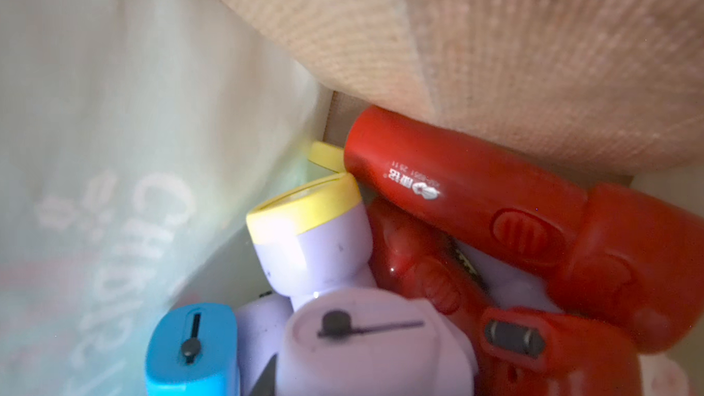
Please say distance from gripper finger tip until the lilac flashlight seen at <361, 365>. 33 millimeters
